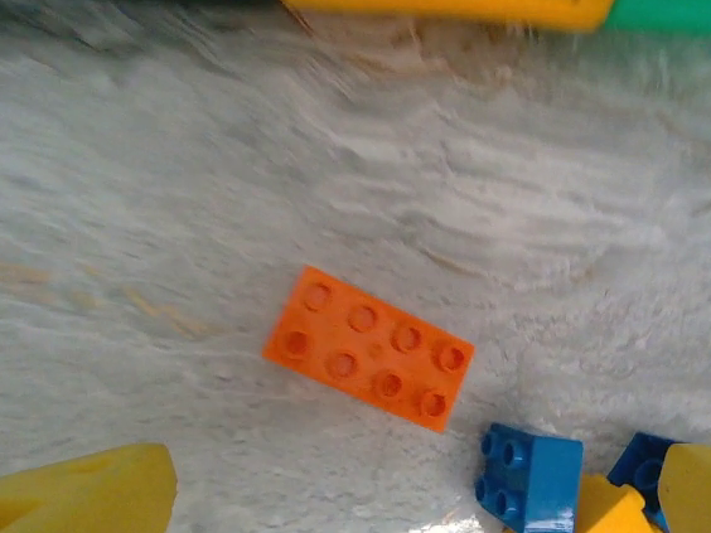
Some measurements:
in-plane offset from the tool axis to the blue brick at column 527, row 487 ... 4 cm to the right / 5 cm down
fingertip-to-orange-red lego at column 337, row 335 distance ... 7 cm
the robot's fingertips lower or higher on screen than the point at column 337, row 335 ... lower
